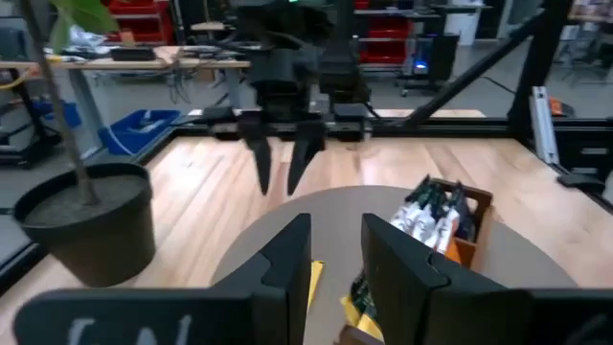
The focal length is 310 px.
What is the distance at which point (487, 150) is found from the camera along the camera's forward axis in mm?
597

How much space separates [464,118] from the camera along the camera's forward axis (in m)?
0.689

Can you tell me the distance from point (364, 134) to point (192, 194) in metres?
0.358

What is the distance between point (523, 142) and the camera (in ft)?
2.034

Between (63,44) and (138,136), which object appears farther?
(138,136)

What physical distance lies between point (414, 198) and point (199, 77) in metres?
3.852

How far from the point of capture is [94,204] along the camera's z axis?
0.317 metres

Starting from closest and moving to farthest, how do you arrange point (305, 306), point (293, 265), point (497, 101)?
point (293, 265) → point (305, 306) → point (497, 101)

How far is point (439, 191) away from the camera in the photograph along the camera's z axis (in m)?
0.344

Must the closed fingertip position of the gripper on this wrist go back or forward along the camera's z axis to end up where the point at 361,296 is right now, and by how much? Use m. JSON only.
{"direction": "forward", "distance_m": 0.119}

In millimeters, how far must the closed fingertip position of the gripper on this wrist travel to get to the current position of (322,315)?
217

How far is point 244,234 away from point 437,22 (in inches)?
156.13

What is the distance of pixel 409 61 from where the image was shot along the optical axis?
3.707 metres

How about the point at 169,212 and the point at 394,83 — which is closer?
the point at 169,212

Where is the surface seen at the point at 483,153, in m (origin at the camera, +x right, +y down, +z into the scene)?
(0.330, -0.041, 0.585)

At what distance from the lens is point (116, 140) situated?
242.8cm

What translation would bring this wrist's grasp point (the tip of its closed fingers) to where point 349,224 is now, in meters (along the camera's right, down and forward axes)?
(0.043, 0.046, 0.300)

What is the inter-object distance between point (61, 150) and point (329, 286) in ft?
10.281

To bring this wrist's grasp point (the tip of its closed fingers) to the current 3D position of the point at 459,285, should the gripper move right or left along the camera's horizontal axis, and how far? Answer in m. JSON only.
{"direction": "right", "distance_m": 0.019}

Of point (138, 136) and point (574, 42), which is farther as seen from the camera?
point (574, 42)

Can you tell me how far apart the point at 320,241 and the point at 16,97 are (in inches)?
118.88

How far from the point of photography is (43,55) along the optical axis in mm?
255

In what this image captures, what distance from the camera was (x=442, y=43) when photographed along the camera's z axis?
3409mm

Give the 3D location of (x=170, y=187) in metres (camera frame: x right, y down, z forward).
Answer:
(-0.226, 0.019, 0.503)

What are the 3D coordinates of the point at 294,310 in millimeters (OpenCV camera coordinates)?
(-3, 30, 67)

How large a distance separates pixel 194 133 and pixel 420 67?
3.579 meters

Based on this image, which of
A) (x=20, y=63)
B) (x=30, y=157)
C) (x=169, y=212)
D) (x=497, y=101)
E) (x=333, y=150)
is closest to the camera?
(x=169, y=212)
